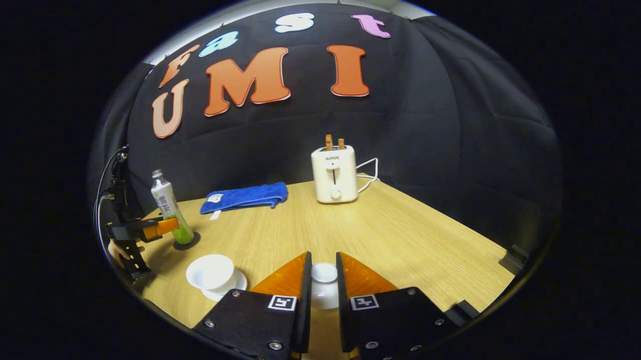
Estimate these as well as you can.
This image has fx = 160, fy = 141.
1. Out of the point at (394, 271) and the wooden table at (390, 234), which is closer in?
the point at (394, 271)
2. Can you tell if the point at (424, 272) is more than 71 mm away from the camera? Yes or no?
yes
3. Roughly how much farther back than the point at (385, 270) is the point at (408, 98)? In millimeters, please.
approx. 408 mm
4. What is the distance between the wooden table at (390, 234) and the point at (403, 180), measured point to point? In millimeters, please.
approx. 553 mm
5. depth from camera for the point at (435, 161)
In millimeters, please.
approx. 607 mm
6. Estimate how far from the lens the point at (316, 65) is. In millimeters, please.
approx. 491 mm
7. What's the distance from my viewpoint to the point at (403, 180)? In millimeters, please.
approx. 738 mm
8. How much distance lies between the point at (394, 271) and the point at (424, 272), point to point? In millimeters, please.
approx. 49 mm
